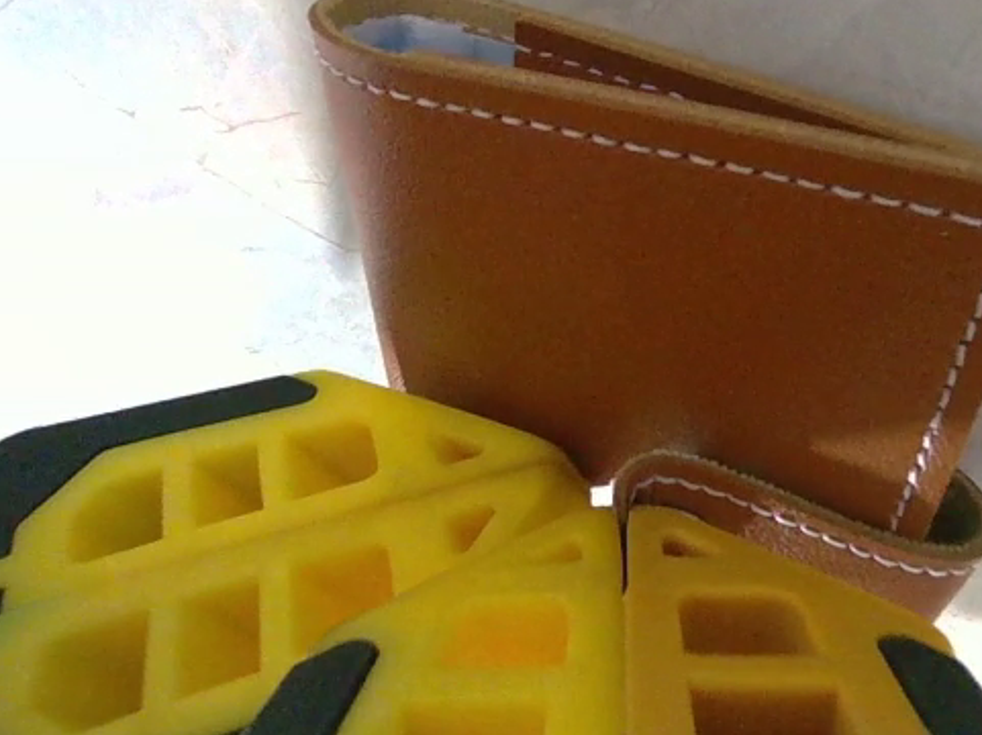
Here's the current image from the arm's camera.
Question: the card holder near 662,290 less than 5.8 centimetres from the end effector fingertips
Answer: yes

